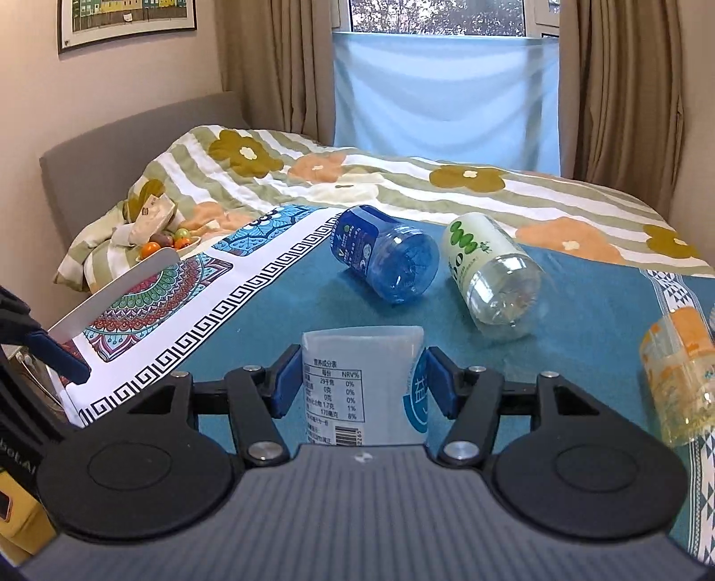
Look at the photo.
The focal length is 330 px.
farther item, the spot at pixel (347, 64) vs the spot at pixel (646, 327):
The spot at pixel (347, 64).
depth to the spot at pixel (184, 130):
130.3 cm.
distance from the spot at pixel (368, 186) to the spot at pixel (184, 130):
97.1 cm.
depth reading for the spot at pixel (597, 35):
80.4 cm.
